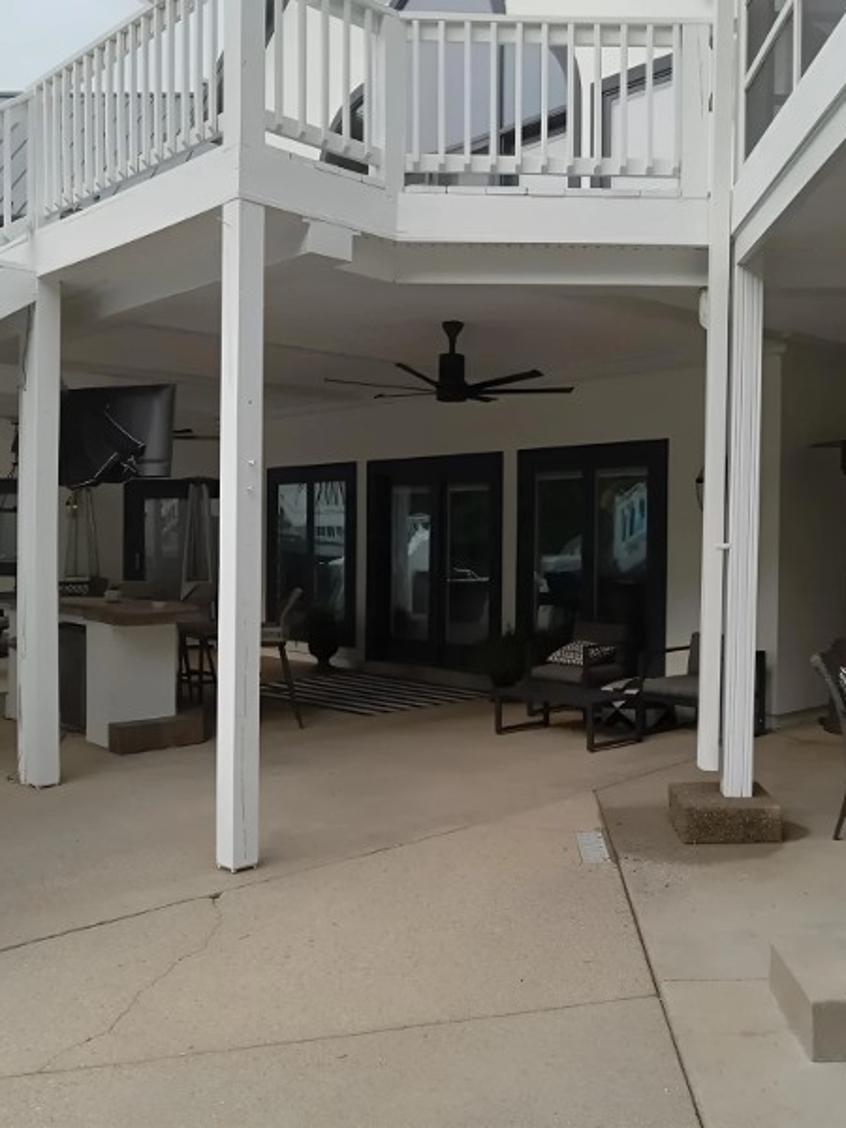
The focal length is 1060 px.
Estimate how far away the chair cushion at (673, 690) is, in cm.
677.0
